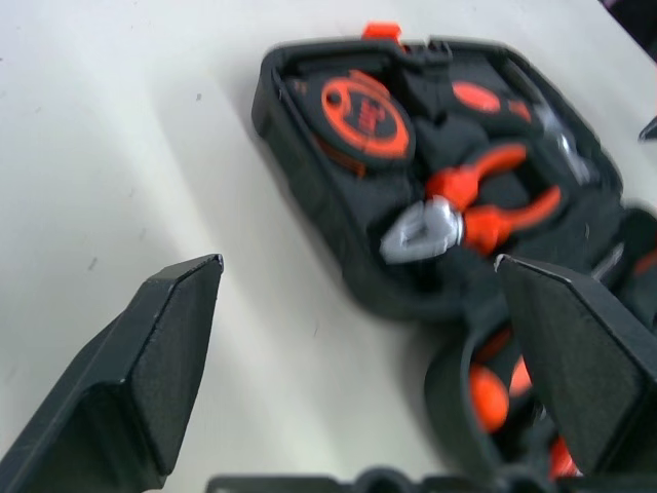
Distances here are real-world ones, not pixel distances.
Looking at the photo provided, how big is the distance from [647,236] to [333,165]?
23.6 centimetres

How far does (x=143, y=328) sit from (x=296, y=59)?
159 mm

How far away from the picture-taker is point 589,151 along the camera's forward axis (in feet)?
0.925

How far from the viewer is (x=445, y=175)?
192mm

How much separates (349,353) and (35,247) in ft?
0.371

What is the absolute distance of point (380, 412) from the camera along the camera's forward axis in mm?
150

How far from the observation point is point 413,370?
0.164 meters

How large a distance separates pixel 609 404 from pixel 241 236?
0.128 m

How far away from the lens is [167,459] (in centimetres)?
6.9

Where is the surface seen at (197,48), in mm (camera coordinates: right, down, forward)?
(-63, -97, 196)

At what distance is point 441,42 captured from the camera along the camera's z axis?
0.260m

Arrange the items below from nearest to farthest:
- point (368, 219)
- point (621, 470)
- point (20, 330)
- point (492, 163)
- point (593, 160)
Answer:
point (621, 470) < point (20, 330) < point (368, 219) < point (492, 163) < point (593, 160)

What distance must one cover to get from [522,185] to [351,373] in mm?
153

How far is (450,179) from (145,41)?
0.155m

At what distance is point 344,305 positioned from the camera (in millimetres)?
164

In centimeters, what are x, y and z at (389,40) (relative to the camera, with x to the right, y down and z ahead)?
(3.6, -12.0, 23.2)

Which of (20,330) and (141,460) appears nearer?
(141,460)

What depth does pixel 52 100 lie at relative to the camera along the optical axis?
15.4cm

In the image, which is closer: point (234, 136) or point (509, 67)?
point (234, 136)

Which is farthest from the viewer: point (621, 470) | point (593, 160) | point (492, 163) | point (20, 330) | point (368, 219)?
point (593, 160)

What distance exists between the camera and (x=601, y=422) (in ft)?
0.215

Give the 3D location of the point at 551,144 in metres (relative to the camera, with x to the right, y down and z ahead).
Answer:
(0.146, -0.068, 0.262)

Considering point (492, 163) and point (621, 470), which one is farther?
point (492, 163)
